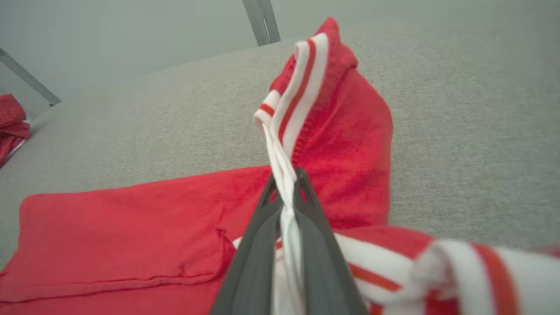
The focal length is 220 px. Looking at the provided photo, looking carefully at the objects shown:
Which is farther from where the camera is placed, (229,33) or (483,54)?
(229,33)

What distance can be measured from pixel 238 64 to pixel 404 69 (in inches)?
8.54

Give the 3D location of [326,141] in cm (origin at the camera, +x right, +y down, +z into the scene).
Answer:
(2.6, -0.8, 11.8)

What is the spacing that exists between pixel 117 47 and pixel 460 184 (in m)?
0.89

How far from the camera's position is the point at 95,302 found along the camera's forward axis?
0.477 feet

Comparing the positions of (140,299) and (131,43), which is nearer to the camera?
(140,299)

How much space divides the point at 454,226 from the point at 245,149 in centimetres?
16.2

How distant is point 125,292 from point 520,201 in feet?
0.87

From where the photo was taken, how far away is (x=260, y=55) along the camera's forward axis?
0.31 metres

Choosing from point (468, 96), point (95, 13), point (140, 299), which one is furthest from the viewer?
point (95, 13)

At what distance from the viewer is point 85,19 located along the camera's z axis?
59.4 centimetres

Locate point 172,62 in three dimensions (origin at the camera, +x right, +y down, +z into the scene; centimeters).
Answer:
(-34.5, -30.4, 68.8)

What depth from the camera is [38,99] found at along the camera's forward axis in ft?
2.73

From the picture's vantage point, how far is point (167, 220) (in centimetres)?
17.0

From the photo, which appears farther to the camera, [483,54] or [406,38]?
[406,38]

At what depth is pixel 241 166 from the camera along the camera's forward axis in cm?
18.9

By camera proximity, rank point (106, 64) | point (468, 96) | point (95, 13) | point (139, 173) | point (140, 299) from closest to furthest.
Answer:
point (140, 299) → point (468, 96) → point (139, 173) → point (95, 13) → point (106, 64)

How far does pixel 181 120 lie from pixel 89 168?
0.405 ft

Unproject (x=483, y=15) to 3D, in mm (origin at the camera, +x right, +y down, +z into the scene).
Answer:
(256, -177, 253)

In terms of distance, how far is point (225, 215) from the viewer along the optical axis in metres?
0.16

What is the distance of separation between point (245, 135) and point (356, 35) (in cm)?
21.2

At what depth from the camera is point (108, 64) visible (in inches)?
27.87

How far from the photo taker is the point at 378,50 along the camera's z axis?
248 mm
